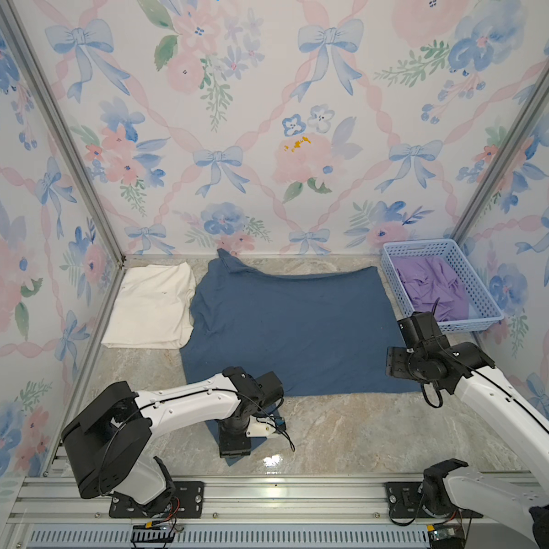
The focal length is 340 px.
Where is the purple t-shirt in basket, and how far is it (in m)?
(427, 281), 1.131 m
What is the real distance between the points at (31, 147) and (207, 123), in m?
0.424
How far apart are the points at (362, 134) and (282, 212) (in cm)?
33.2
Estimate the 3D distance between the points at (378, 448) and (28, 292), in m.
0.909
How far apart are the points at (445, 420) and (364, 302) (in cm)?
40.6
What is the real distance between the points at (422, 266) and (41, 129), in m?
1.174
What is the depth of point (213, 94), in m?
0.857
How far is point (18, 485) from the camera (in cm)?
77.0
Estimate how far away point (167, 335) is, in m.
1.003
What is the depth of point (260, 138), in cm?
94.0
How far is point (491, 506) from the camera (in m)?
0.547
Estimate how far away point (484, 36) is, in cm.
75.8
